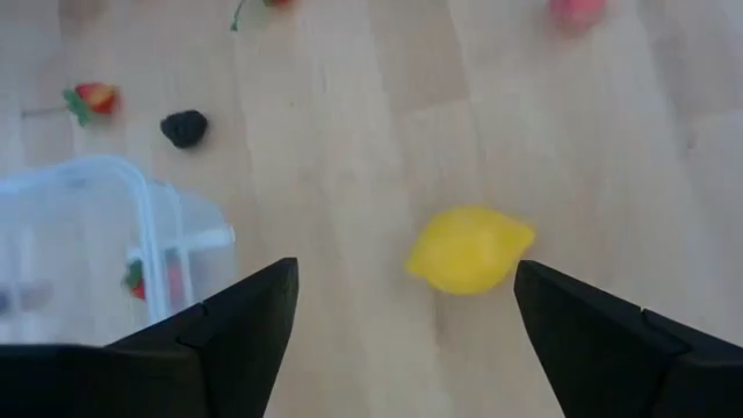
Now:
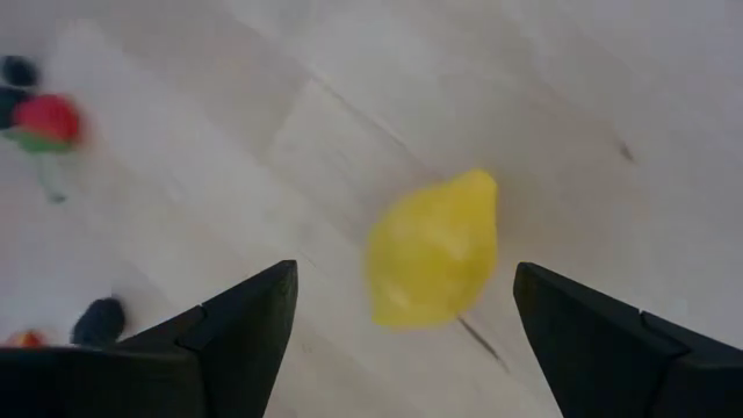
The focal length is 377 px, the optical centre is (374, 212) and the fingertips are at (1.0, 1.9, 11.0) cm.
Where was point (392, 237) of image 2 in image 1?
[447, 228]
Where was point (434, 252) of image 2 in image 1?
[475, 250]
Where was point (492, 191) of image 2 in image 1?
[530, 240]
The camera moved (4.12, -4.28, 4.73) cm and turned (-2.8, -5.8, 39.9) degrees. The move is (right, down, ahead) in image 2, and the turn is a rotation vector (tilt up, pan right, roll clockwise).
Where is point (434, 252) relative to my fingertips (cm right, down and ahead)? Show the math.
Match in image 1: (475, 250)
Lens distortion: small
Without the rotation = (475, 250) rotated by (2.8, 5.8, -39.9) degrees = (509, 145)
Shift in y = 145 - 252 = -107 px
Pixels from centre = 145 - 212 = -67 px
Depth = (focal length × move down - pixels from centre × move ahead) / shift = (377 × (-4.28) - (-67) × 4.73) / (-107) = (-1613.56 - (-316.91)) / (-107) = -1296.65 / (-107) = 12.1 cm
Right of the camera = (x - centre x) × depth / focal length = (434 - 374) × 12.1 / 377 = 1.9 cm
Down from the camera = (y - centre y) × depth / focal length = (252 - 212) × 12.1 / 377 = 1.3 cm
Offset = (right, down, depth) - fingertips = (1.9, 1.3, 12.1) - (1.0, 1.9, 11.0) = (0.9, -0.6, 1.1) cm
Between the fingers? maybe
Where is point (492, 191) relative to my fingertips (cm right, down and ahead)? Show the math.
Match in image 1: (530, 240)
Lens distortion: small
Without the rotation = (530, 240) rotated by (2.8, 5.8, -39.9) degrees = (549, 99)
Shift in y = 99 - 191 = -92 px
Pixels from centre = 99 - 212 = -113 px
Depth = (focal length × move down - pixels from centre × move ahead) / shift = (377 × (-4.28) - (-113) × 4.73) / (-92) = (-1613.56 - (-534.49)) / (-92) = -1079.07 / (-92) = 11.7 cm
Right of the camera = (x - centre x) × depth / focal length = (492 - 374) × 11.7 / 377 = 3.7 cm
Down from the camera = (y - centre y) × depth / focal length = (191 - 212) × 11.7 / 377 = -0.7 cm
Offset = (right, down, depth) - fingertips = (3.7, -0.7, 11.7) - (1.0, 1.9, 11.0) = (2.7, -2.6, 0.7) cm
Between the fingers? no
